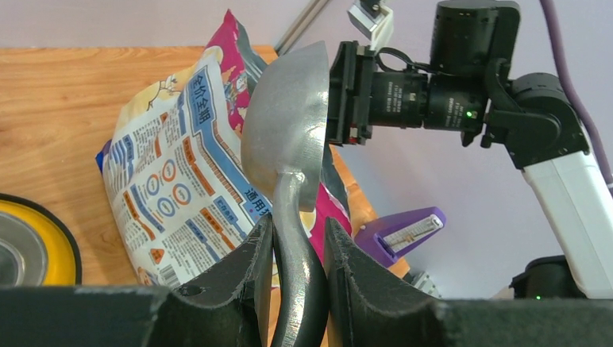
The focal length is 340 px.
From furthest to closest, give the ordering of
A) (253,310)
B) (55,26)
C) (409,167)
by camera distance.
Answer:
1. (409,167)
2. (55,26)
3. (253,310)

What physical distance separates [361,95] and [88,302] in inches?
12.81

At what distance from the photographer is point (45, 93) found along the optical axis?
1.725 feet

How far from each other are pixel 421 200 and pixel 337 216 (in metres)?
0.59

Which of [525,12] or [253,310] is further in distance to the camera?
[525,12]

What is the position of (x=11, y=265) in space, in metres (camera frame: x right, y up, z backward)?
(-0.353, -0.110, -0.400)

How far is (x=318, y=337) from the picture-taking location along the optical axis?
104 mm

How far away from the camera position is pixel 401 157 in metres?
0.86

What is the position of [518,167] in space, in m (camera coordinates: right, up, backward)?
(0.200, 0.005, -0.324)

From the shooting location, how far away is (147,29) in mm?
650

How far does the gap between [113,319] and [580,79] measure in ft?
2.56

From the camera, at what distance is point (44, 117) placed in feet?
1.67

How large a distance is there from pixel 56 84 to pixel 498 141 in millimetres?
628

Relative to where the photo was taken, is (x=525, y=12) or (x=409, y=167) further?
(x=409, y=167)

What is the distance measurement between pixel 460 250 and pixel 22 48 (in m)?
0.95

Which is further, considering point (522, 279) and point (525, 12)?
point (525, 12)

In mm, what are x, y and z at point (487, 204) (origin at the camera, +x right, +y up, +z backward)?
(403, -69, -764)

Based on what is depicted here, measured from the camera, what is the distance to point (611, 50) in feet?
1.88

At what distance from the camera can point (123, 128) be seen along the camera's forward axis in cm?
44.3

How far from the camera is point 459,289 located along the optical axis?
33.98 inches

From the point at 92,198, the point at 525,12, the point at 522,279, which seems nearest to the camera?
the point at 522,279

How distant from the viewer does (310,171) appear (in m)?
0.16

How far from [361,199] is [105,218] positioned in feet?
1.94
